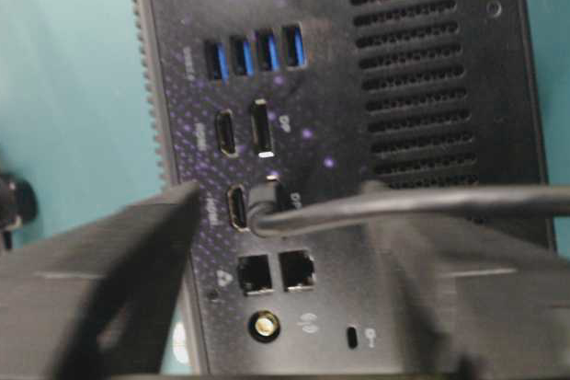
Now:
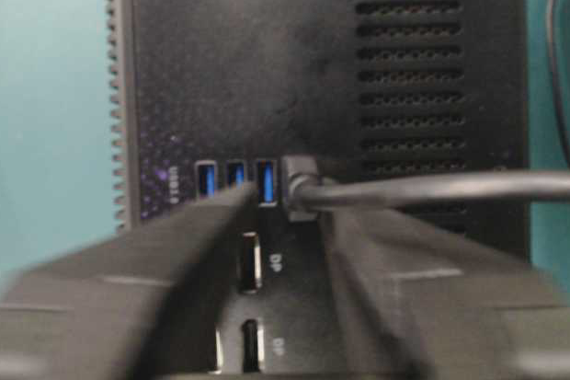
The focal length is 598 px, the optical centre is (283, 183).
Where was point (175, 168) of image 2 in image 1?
[188, 49]
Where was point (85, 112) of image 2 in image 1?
hidden
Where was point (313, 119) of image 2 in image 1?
out of view
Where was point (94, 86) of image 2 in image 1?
hidden
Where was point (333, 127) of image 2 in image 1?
out of view
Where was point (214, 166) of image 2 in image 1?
[221, 42]
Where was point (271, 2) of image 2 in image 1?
out of view
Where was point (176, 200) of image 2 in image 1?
[193, 77]
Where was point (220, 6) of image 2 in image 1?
out of view
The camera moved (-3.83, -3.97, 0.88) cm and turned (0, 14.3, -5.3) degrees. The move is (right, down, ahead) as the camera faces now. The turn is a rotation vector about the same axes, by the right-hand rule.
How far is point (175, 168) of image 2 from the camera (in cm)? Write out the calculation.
In image 1: (188, 49)
Lens distortion: small
Without the rotation = (188, 49) rotated by (0, -14.3, 5.3) degrees = (40, 23)
Shift in y = 23 - 168 = -145 px
Pixels from centre = 23 - 183 = -160 px
Depth = (focal length * move down - pixels from centre * move ahead) / shift = (598 * (-3.97) - (-160) * 0.88) / (-145) = (-2374.06 - (-140.8)) / (-145) = -2233.26 / (-145) = 15.4 cm
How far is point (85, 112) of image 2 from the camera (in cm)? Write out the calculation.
In image 1: hidden, so can't triangulate
Depth ~ 29.9 cm
